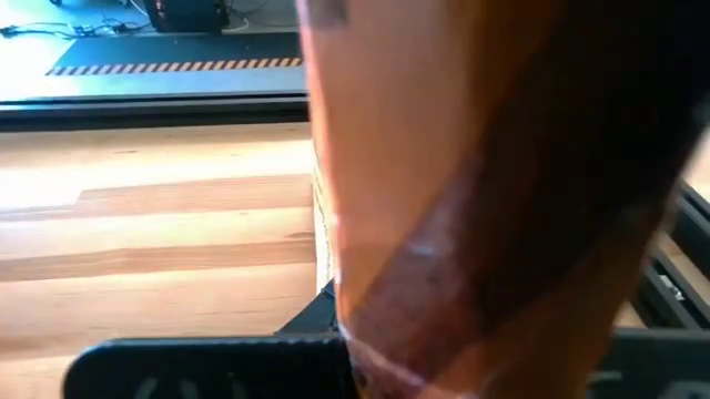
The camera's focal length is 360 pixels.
### Estimate the camera's range to the spot at column 14, row 296.
a) 114.9 centimeters
b) 34.8 centimeters
c) 63.2 centimeters
d) 19.1 centimeters
d) 19.1 centimeters

### Let me know the depth of the spot at column 646, row 310.
a) 18.8 centimeters
b) 28.3 centimeters
a) 18.8 centimeters

### How far from the camera would you say the spot at column 91, row 308 is?
a) 18.8 centimeters
b) 47.7 centimeters
c) 29.9 centimeters
d) 11.8 centimeters
a) 18.8 centimeters

### So how far away from us is the spot at column 688, row 239 in this picture?
a) 21.0 centimeters
b) 35.1 centimeters
a) 21.0 centimeters

### Quick one: depth of the spot at column 182, row 105?
a) 29.5 centimeters
b) 18.5 centimeters
a) 29.5 centimeters

### Checking: how far is the spot at column 267, row 285 from my camera right now?
a) 20.0 centimeters
b) 51.3 centimeters
c) 32.0 centimeters
a) 20.0 centimeters

### Tell me the distance from the camera to the spot at column 313, row 205.
a) 105.6 centimeters
b) 50.7 centimeters
c) 11.7 centimeters
d) 24.3 centimeters
d) 24.3 centimeters

